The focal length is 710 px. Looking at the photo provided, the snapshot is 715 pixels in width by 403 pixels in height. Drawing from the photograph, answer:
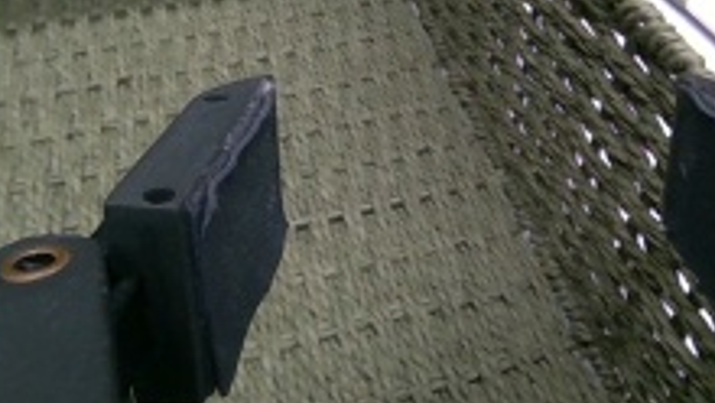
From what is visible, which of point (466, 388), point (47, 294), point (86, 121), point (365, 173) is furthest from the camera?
point (86, 121)

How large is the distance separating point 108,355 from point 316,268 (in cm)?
19.3

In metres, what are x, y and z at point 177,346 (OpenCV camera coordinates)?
(-0.019, 0.016, 0.082)

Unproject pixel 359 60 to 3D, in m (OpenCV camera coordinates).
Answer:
(0.001, -0.066, 0.324)

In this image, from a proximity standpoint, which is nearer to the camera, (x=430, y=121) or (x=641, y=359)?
(x=641, y=359)

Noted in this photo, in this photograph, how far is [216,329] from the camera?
84mm

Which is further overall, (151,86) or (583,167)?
(151,86)

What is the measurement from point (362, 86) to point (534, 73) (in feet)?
0.34

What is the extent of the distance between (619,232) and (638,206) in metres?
0.01

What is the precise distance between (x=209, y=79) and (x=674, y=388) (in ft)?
0.75

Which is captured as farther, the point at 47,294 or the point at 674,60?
the point at 674,60

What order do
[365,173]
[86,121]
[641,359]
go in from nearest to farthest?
[641,359]
[365,173]
[86,121]

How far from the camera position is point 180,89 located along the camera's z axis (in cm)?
31.7

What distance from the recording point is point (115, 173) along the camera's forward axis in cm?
29.0

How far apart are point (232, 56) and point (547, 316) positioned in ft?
0.61

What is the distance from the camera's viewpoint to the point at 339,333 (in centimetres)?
24.1

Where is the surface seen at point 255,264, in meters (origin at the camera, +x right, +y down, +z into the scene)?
(-0.013, 0.008, 0.097)

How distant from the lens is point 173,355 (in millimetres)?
82

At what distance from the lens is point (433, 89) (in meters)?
0.31

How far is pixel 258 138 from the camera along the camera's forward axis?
97 mm

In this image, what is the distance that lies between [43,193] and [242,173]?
0.22 m

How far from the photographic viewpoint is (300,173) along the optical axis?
284 millimetres

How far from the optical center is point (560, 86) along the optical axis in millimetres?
211
